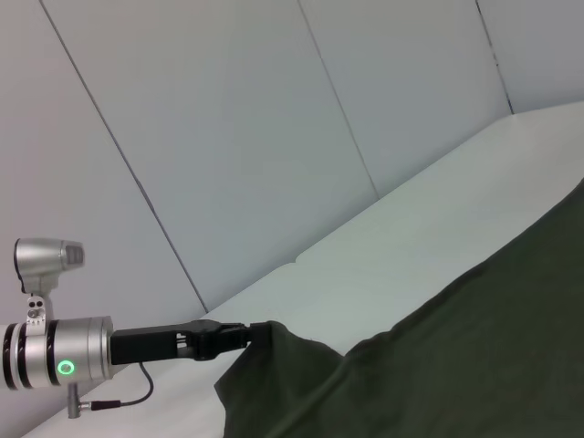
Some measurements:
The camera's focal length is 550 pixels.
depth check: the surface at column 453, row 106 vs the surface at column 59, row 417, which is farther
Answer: surface at column 453, row 106
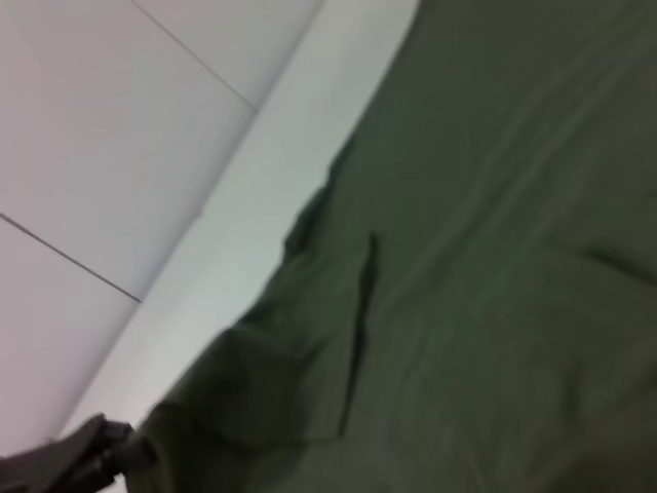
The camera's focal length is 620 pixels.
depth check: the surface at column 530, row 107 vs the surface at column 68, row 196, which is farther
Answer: surface at column 68, row 196
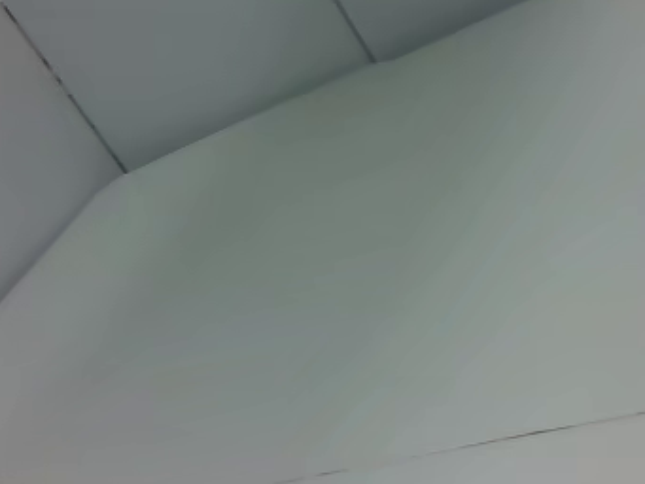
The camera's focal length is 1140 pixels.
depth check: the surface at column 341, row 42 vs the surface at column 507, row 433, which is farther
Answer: surface at column 341, row 42
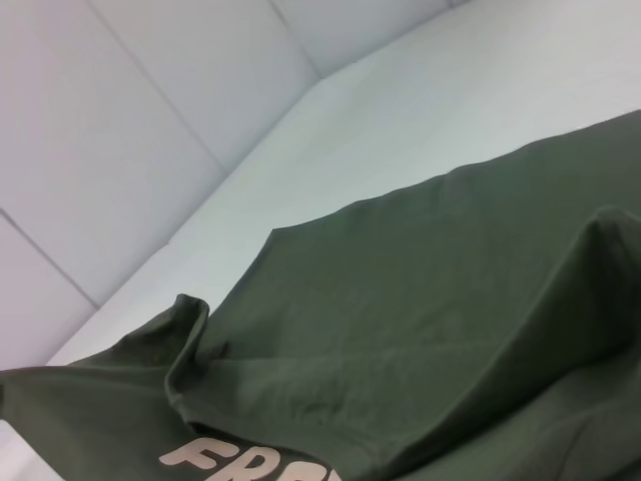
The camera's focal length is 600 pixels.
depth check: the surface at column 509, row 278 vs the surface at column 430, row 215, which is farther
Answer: surface at column 430, row 215
